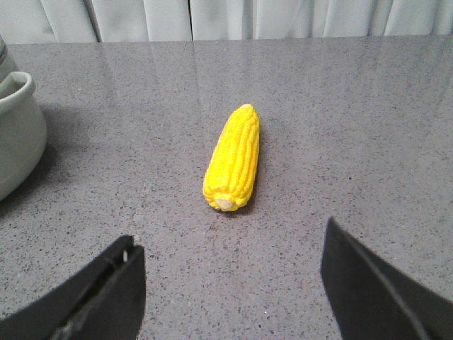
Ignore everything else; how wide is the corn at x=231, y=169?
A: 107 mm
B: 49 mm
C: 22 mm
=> B
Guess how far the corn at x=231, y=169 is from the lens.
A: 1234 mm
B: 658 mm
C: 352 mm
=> C
